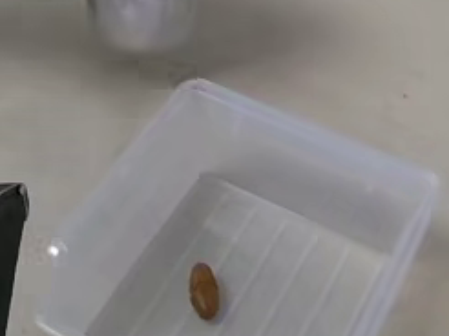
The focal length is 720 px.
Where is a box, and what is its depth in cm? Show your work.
Position in the image: (243, 278)
Opposite edges: (86, 201), (378, 332)
Size in the image = √((378 − 86)² + (332 − 201)²) = 320 px
True size ≈ 11.1 cm
Depth = focal length × true size / size in the image = 720 × 11.1 / 320 = 25.0 cm
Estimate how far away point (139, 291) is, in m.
0.267
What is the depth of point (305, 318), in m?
0.261
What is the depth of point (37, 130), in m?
0.310
